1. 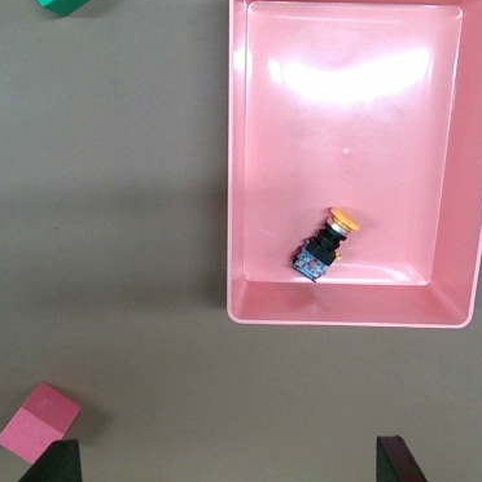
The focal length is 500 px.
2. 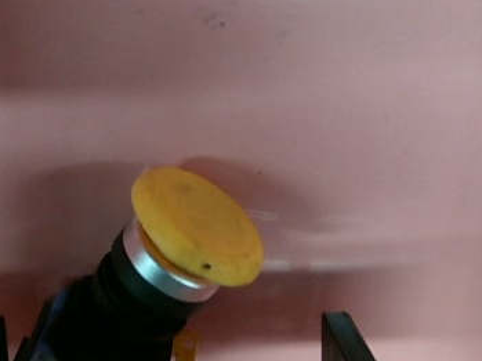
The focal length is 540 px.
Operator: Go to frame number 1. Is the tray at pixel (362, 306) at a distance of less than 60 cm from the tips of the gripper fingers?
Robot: yes
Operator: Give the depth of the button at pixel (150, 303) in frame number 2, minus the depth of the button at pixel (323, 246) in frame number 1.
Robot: -41.2 cm
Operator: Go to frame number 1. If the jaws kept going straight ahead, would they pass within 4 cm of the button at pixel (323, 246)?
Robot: no
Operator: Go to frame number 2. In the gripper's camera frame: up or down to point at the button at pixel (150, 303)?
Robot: up
